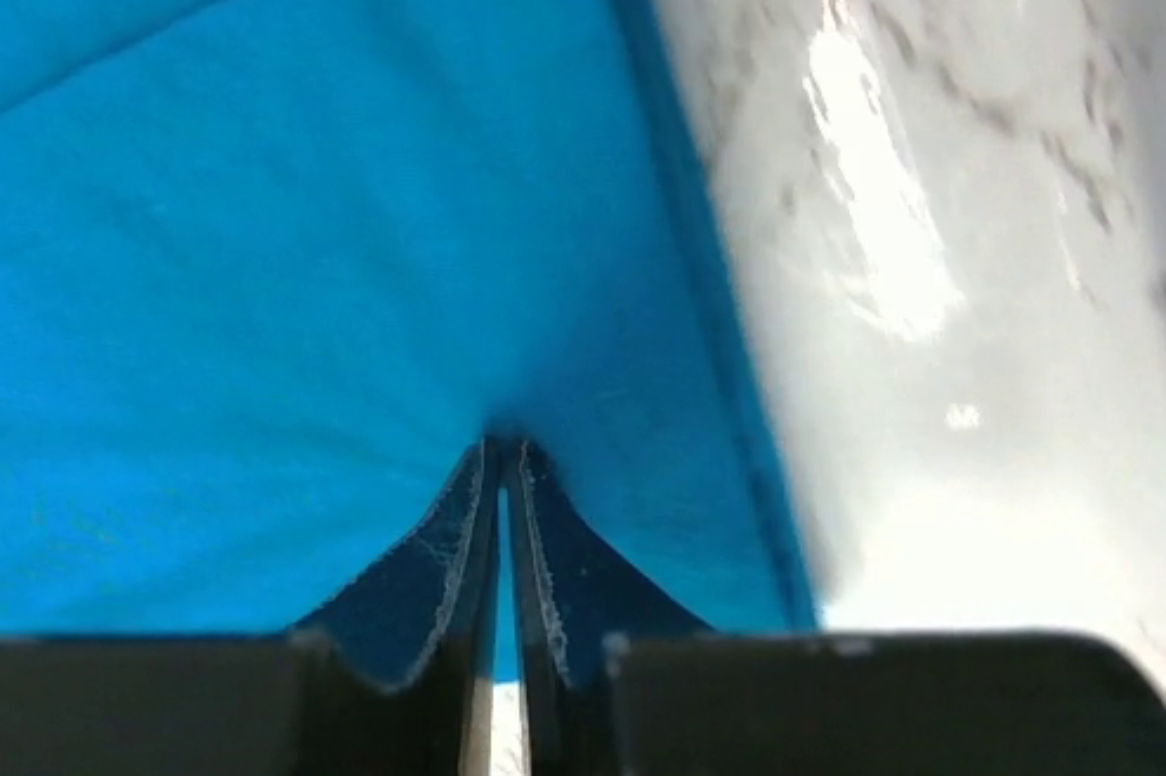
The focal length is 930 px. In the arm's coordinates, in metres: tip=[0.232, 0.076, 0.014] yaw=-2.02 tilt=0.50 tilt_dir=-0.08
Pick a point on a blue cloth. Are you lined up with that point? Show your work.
Blue cloth: pixel (218, 147)
Where the gripper would land: (506, 460)
Gap right in the image ≈ -0.043 m
Gap up in the image ≈ 0.050 m
Image right, in the arm's axes = (cos(yaw), sin(yaw)) = (cos(-2.02), sin(-2.02)) = (-0.434, -0.901)
Image up, in the arm's axes = (-sin(yaw), cos(yaw)) = (0.901, -0.434)
Move = gap right × image right + gap up × image up = -0.043 × (-0.434, -0.901) + 0.050 × (0.901, -0.434) = (0.064, 0.017) m
New position = tip + move = (0.232, 0.076) + (0.064, 0.017) = (0.296, 0.093) m
Length of the move = √(0.064² + 0.017²) = 0.066 m
Lined up (within 0.02 m)? 0.066 ≥ 0.02, so no
